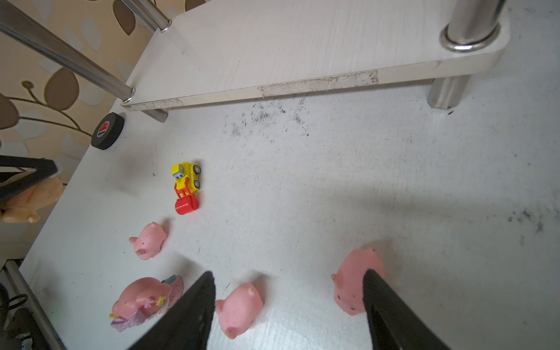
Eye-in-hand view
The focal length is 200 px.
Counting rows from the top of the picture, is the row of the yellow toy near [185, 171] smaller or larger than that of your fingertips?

smaller

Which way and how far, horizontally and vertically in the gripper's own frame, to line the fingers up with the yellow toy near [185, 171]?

5.6 inches left and 1.4 inches down

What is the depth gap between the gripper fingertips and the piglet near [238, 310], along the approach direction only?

1.8 inches

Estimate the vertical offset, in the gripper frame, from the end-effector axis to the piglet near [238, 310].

3.9 inches down

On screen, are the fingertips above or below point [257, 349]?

above

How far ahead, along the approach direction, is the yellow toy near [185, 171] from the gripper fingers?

7.3 inches

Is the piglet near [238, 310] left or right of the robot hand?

left

